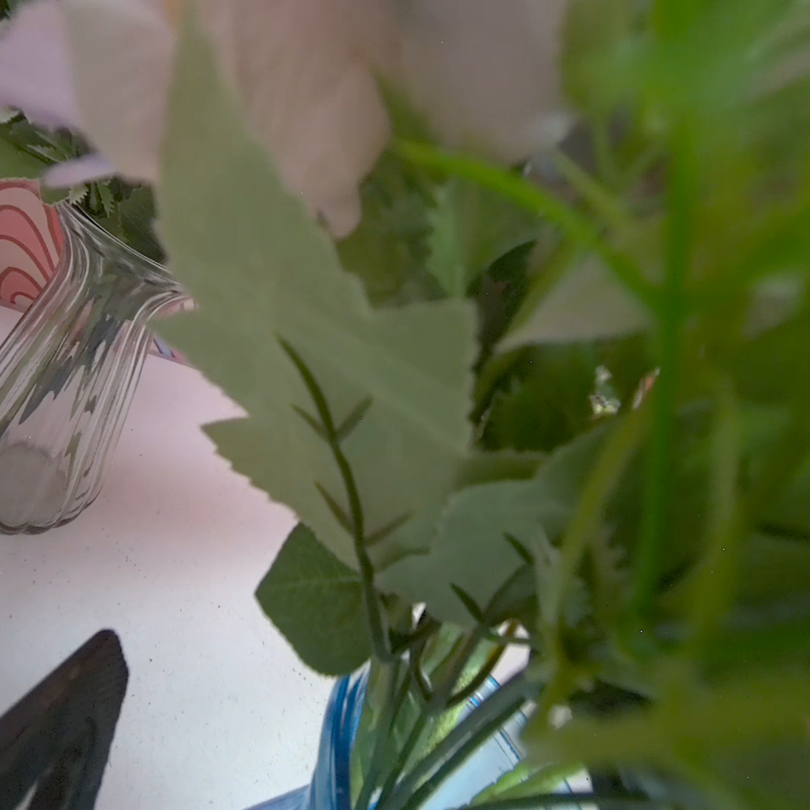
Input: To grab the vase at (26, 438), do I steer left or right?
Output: left
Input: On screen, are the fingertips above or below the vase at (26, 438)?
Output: below
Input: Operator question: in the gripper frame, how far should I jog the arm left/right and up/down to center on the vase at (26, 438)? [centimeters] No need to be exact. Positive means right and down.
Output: -20, 6
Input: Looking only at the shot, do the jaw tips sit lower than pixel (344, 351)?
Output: yes
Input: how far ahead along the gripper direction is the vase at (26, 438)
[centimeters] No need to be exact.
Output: 18
